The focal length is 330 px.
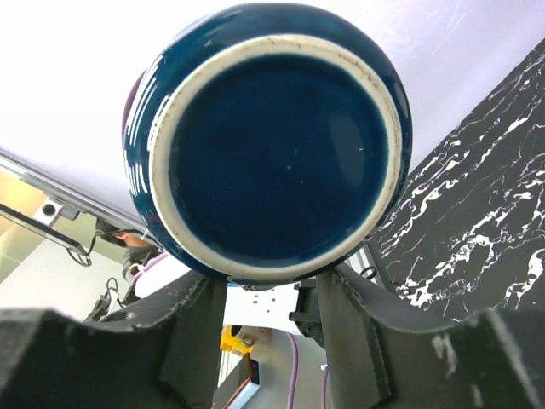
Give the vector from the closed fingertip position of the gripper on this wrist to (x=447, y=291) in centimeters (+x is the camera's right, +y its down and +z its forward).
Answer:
(24.0, 9.7, 31.1)

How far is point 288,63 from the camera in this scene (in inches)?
3.33

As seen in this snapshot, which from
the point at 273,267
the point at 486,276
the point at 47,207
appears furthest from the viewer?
the point at 47,207

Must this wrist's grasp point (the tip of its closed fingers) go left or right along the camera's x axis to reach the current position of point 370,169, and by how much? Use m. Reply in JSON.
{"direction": "right", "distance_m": 0.031}

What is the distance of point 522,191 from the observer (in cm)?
43.9

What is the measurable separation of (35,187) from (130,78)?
321 mm

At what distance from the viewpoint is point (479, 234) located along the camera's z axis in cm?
46.2

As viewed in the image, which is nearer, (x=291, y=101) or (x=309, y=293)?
(x=291, y=101)

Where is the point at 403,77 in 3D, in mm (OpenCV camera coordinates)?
(234, -241, 609)

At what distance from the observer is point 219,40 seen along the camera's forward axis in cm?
8.0

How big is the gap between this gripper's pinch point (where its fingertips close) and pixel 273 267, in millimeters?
41

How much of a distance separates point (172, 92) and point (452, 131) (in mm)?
656

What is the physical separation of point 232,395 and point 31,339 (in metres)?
0.822

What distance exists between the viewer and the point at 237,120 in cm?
9.1

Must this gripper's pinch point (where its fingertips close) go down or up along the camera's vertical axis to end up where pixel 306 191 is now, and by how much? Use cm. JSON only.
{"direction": "up", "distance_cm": 2.5}

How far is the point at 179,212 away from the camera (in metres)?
0.097

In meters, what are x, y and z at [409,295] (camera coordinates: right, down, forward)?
(0.207, 0.135, 0.515)

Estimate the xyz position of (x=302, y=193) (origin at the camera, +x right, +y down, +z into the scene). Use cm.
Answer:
(0.8, -0.4, 10.2)

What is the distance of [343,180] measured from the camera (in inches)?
4.02

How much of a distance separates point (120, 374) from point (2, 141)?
825mm

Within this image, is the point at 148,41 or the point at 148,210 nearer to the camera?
the point at 148,210

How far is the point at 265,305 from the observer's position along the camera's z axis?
0.493 metres

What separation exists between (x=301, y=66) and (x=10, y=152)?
2.668 ft

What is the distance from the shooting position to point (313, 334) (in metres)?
0.464

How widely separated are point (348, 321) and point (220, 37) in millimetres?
73

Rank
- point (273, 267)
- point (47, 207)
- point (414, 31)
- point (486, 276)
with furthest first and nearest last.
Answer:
point (47, 207), point (414, 31), point (486, 276), point (273, 267)

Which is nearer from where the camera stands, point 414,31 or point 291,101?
point 291,101
